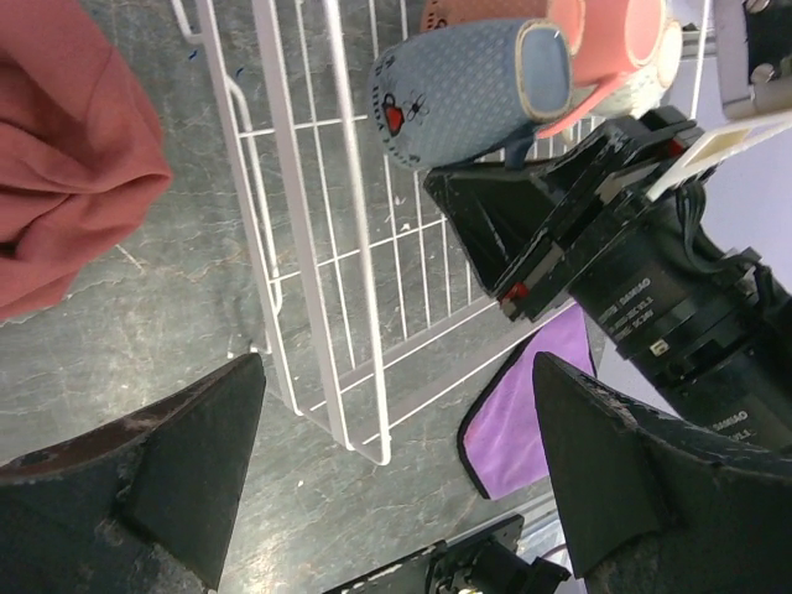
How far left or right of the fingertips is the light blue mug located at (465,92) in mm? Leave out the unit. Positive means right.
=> +31
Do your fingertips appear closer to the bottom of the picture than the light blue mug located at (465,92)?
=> yep
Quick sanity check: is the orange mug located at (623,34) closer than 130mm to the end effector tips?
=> nope
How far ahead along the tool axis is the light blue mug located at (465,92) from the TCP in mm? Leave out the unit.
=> 123
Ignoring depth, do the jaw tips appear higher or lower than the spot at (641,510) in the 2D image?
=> higher
